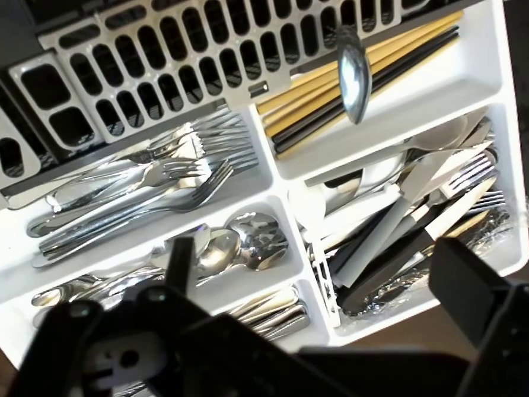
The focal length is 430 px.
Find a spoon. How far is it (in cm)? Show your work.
Location: (353, 73)
Endpoints: (338, 76), (369, 72)
Apparent span = sqrt((369 - 338)**2 + (76 - 72)**2) = 31 px
Actual span ~ 1.6 cm
Distance = focal length * actual span / apparent span = 430 * 1.6 / 31 = 22.2 cm
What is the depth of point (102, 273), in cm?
40.9
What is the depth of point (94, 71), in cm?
23.1
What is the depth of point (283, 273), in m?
0.422
